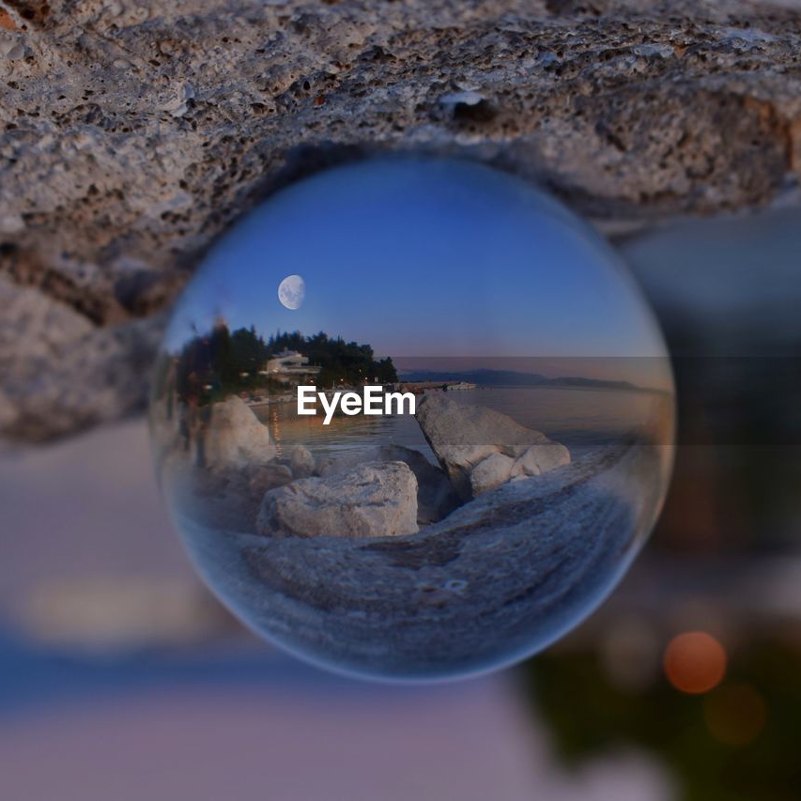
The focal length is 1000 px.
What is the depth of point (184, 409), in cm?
16.0
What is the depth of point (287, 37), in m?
0.144
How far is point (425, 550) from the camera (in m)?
0.152
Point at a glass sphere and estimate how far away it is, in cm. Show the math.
Pixel: (413, 418)
Endpoints: (333, 168), (492, 667)
Span in pixels = sqrt((492 - 333)^2 + (667 - 168)^2) = 524 px
Real span ≈ 8.0 cm
Distance = focal length * real span / span in pixels = 1000 * 8.0 / 524 = 15.3 cm
